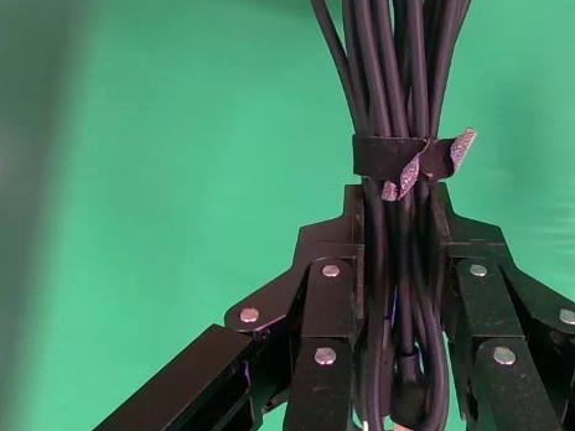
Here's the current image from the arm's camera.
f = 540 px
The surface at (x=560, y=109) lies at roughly 25.3 centimetres from the camera.
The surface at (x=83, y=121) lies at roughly 36.3 centimetres from the camera.
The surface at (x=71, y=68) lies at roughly 36.2 centimetres from the camera.
